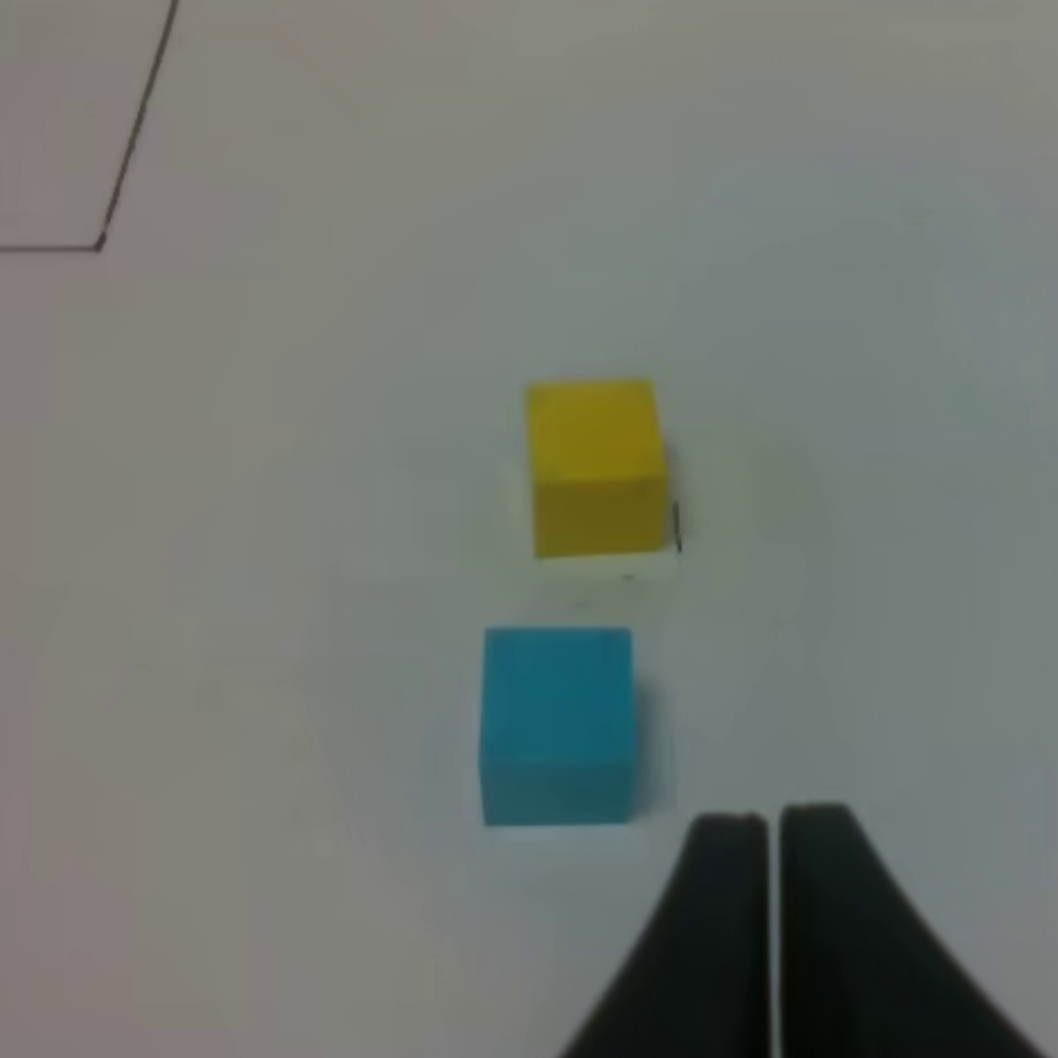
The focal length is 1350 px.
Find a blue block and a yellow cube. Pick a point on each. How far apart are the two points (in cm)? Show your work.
Blue block: at (558, 700), depth ≈ 35.4 cm
Yellow cube: at (598, 452), depth ≈ 40.4 cm
Gap in the image plane ≈ 6.8 cm
Depth gap = 40.4 - 35.4 = 5.0 cm
Total distance = sqrt(gap in the image plane^2 + depth gap^2) = sqrt(6.8^2 + 5.0^2) = 8.4 cm
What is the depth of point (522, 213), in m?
0.536
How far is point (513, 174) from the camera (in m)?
0.551
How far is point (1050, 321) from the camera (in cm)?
51.5
